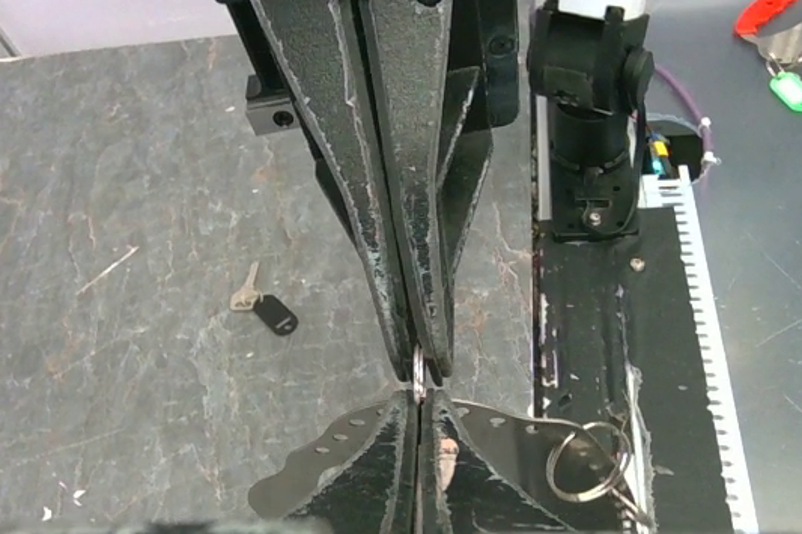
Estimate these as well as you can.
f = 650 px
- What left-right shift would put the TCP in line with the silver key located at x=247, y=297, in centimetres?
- left 15.0 centimetres
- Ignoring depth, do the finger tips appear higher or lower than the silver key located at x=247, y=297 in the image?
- lower
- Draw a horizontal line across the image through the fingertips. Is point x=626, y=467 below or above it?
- below
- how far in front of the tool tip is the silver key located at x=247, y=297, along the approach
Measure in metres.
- 0.289 metres
